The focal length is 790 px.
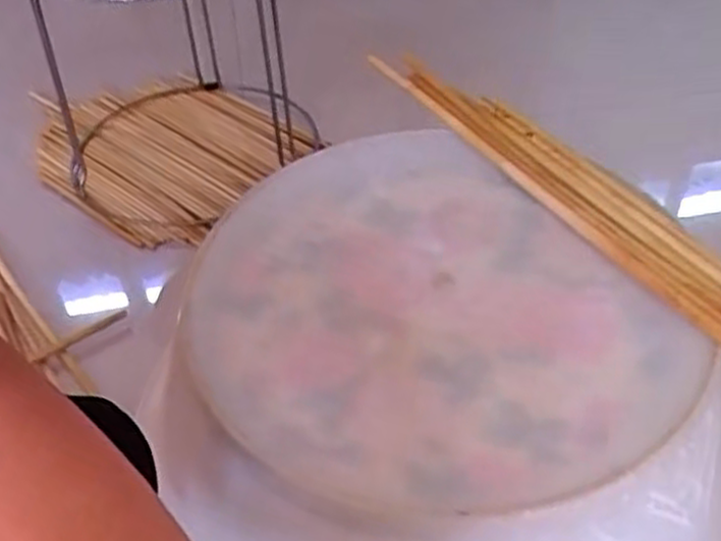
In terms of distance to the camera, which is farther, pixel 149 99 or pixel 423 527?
pixel 149 99

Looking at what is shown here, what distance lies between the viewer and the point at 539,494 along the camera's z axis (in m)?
0.40

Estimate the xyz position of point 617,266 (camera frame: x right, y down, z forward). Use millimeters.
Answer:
(166, -3, 508)

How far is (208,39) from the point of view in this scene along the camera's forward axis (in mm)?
1191

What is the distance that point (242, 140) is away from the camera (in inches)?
45.16

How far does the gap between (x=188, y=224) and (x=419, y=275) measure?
1.899ft

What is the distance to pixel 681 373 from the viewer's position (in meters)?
0.45

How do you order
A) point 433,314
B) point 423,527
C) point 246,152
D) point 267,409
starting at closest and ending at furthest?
1. point 423,527
2. point 267,409
3. point 433,314
4. point 246,152

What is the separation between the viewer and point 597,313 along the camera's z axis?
1.599 feet

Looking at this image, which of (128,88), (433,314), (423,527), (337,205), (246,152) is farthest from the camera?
(128,88)

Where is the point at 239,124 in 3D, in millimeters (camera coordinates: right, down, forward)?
(-180, -217, 1176)

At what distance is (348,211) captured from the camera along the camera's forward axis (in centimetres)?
57.3

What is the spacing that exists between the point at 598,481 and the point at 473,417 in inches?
2.85

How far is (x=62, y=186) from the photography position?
1086 millimetres

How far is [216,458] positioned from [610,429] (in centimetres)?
21.4

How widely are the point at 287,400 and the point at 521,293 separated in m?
0.16

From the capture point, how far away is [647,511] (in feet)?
1.38

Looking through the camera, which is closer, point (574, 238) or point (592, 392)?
point (592, 392)

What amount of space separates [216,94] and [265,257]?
0.76 m

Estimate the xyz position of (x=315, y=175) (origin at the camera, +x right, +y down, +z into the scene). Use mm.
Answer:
(-34, -71, 595)

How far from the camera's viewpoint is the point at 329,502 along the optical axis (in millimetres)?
403

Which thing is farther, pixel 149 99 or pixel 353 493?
pixel 149 99

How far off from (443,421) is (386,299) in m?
0.10
